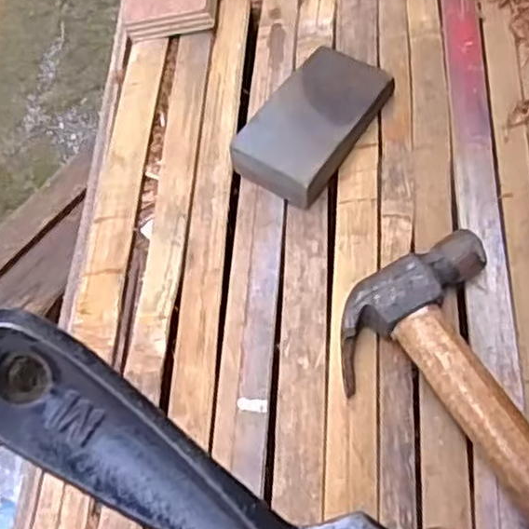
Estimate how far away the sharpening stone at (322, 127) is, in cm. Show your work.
Edge pixels: (354, 57), (260, 187)
Real size ≈ 9.0 cm
Size in pixels = √((354 − 260)² + (187 − 57)²) = 160 px
Focal length ≈ 710 px
Distance from the camera = focal length × real size ÷ size in pixels = 710 × 9.0 ÷ 160 = 39.9 cm
